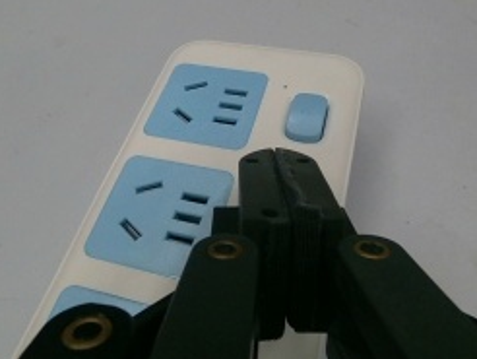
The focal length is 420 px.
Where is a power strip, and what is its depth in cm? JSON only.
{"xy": [243, 99], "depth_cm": 13.9}
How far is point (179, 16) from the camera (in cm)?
21.2
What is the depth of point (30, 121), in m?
0.182
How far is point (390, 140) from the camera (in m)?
0.159
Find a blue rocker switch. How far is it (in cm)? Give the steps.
Position in the image: (305, 123)
Endpoints: (290, 113), (324, 122)
Span in pixels = √((324 − 290)² + (122 − 113)²) = 35 px
Real span ≈ 1.1 cm
Distance = focal length × real span / span in pixels = 420 × 1.1 / 35 = 13.2 cm
